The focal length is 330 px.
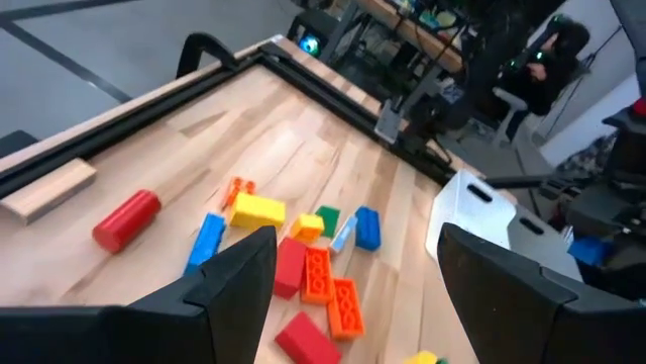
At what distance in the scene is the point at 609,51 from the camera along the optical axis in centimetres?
394.5

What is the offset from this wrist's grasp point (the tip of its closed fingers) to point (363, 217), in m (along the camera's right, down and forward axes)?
(0.047, 0.030, 0.386)

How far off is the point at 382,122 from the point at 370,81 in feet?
7.34

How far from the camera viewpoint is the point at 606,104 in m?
4.04

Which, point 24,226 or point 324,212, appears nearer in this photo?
point 24,226

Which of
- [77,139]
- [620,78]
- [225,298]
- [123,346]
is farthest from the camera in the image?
[620,78]

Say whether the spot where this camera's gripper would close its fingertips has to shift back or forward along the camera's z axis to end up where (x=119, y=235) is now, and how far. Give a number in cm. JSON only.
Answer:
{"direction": "forward", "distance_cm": 19.0}

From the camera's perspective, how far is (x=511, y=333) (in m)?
0.07

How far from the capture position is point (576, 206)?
1.371ft

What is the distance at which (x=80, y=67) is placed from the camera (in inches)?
64.28

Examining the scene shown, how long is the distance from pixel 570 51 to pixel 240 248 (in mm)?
2495

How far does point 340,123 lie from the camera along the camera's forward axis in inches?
27.10

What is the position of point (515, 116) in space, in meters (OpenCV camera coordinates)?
(1.374, -0.497, 2.356)

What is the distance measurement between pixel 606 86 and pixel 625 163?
499.4 cm

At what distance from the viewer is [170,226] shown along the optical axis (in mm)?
356

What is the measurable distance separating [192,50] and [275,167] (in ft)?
0.91

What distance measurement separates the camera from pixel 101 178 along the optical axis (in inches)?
13.87

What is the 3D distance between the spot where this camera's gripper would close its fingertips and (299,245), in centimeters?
28.6

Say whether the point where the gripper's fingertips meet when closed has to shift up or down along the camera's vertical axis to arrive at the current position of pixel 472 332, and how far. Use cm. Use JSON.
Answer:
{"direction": "down", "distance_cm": 2.0}

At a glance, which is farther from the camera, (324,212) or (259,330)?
(324,212)

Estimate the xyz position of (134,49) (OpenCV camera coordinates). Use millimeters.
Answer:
(-1151, -818, 1945)

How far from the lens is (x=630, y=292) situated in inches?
28.79

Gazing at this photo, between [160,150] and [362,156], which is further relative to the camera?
[362,156]

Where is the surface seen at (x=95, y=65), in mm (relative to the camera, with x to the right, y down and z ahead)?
(-1210, -628, 1694)

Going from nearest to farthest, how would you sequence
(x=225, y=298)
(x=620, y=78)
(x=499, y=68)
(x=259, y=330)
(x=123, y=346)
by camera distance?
(x=123, y=346), (x=225, y=298), (x=259, y=330), (x=499, y=68), (x=620, y=78)

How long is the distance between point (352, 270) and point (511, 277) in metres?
0.39

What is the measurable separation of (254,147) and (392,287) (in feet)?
0.96
